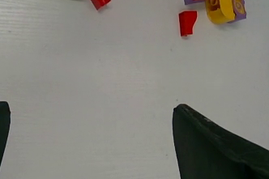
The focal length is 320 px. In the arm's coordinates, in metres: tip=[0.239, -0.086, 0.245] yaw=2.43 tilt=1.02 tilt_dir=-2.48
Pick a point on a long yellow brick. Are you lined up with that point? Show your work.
Long yellow brick: at (219, 5)
Where the gripper would land if lowered vertically: (35, 108)
Error right in the image: about 0.231 m
Error up in the image: about 0.136 m
Image right, in the arm's axes = (cos(yaw), sin(yaw)) = (cos(2.43), sin(2.43)) = (-0.757, 0.653)
Image up, in the arm's axes = (-sin(yaw), cos(yaw)) = (-0.653, -0.757)
Move = error right * image right + error up * image up = 0.231 * (-0.757, 0.653) + 0.136 * (-0.653, -0.757) = (-0.264, 0.048) m
New position = tip + move = (0.239, -0.086) + (-0.264, 0.048) = (-0.025, -0.038) m
Distance to move = sqrt((-0.264)^2 + 0.048^2) = 0.268 m
Lined up (within 0.02 m)? 0.268 >= 0.02, so no
